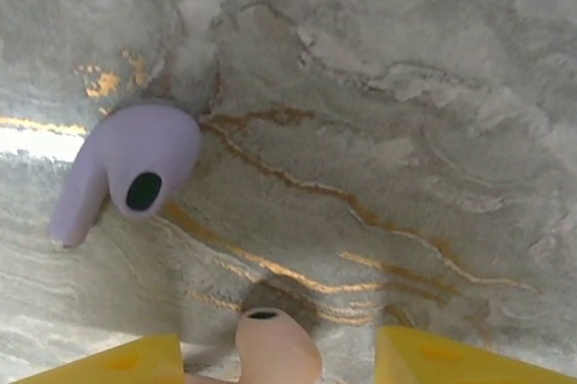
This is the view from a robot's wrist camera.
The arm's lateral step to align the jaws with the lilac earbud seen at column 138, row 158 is 1.8 centimetres to the left.
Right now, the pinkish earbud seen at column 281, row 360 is 0.4 centimetres from the gripper tips.
